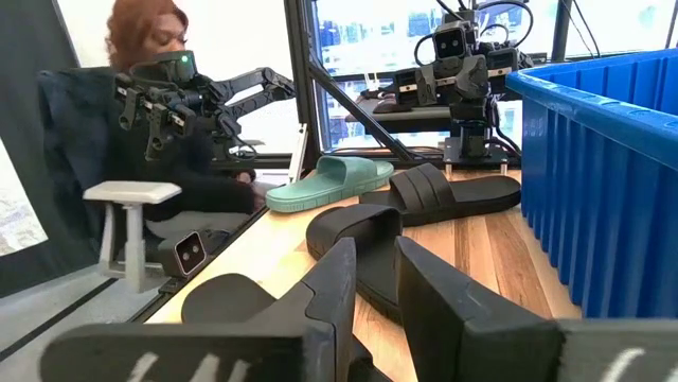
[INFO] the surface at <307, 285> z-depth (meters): 0.07
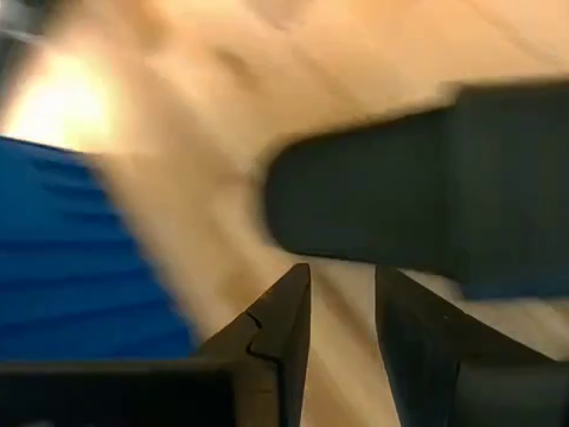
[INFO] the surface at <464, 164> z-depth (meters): 0.22
